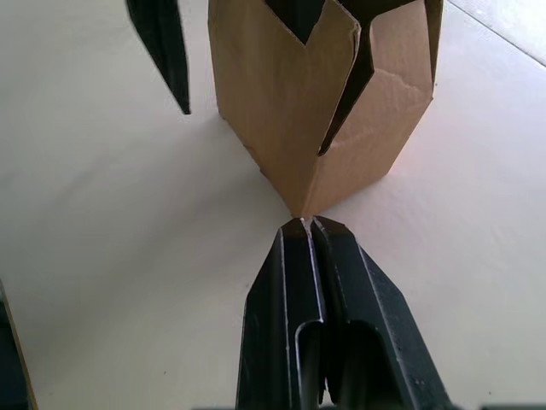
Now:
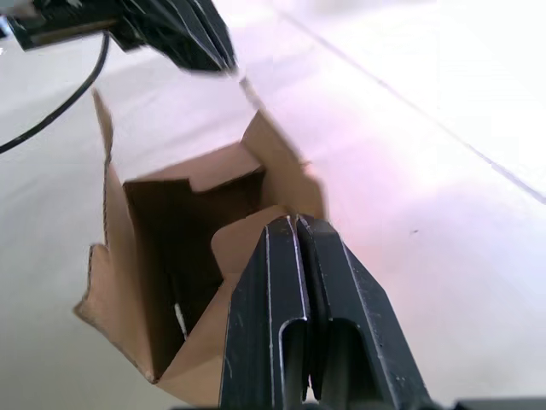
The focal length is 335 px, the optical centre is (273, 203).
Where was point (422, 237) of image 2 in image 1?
[444, 74]
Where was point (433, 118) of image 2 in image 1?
out of view
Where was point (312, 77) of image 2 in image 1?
out of view
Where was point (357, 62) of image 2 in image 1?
out of view
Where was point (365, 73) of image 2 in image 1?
out of view
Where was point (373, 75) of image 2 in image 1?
out of view
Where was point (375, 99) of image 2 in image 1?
out of view
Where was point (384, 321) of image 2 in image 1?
on the gripper
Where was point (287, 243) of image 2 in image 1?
on the gripper
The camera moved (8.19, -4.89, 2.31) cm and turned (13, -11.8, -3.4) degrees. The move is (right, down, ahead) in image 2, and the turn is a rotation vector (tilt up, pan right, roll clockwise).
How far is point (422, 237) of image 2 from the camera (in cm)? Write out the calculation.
Same point in image 1: (444, 74)
Lens distortion: small
Corrected for the turn = (444, 74) rotated by (-13, 11.8, 3.4) degrees = (535, 157)
Disparity in x = 535 - 422 = 113 px
Pixels from centre = 535 - 273 = 262 px
Depth = (focal length * move right - pixels from centre * move ahead) / disparity = (335 * 8.19 - 262 * 2.31) / 113 = (2743.65 - 605.22) / 113 = 2138.43 / 113 = 18.9 cm
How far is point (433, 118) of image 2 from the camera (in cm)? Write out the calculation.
Same point in image 1: out of view, so can't triangulate
Depth by eye ~ 24.6 cm
